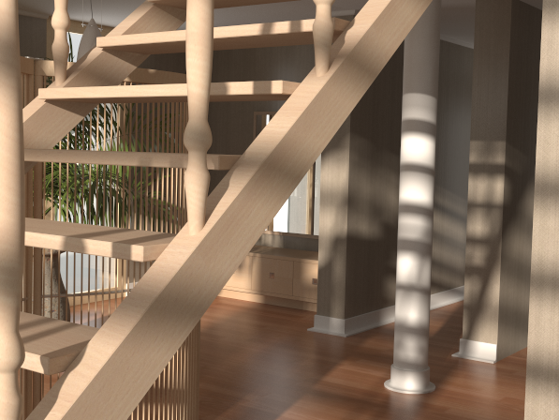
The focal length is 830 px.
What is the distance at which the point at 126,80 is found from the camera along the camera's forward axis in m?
2.87

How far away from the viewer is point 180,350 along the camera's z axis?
318 centimetres

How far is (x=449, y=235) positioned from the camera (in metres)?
7.62

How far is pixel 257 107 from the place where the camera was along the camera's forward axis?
314 inches

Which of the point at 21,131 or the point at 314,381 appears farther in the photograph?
the point at 314,381

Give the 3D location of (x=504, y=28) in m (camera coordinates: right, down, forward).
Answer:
(1.47, -1.18, 5.38)

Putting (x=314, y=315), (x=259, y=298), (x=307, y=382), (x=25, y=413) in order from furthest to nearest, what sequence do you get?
1. (x=259, y=298)
2. (x=314, y=315)
3. (x=307, y=382)
4. (x=25, y=413)

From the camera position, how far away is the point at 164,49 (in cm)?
252

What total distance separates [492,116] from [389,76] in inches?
50.6

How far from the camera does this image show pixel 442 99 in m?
7.32

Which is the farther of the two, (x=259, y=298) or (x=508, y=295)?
(x=259, y=298)

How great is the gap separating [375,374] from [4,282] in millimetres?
4125

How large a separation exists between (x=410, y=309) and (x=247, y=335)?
1743mm

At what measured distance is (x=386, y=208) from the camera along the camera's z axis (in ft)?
21.7

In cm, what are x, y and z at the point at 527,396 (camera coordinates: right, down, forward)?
(92, 69, 306)

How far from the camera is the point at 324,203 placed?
6.28 m

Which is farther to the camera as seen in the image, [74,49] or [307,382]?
[74,49]

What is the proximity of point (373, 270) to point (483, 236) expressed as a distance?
1212 mm

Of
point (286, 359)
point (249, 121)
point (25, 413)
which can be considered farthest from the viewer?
point (249, 121)

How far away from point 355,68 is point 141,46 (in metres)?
0.79

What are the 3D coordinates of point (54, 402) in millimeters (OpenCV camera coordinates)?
(-365, 313, 1361)

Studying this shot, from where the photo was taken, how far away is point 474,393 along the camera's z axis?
4780 mm

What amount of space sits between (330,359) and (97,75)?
3384 millimetres
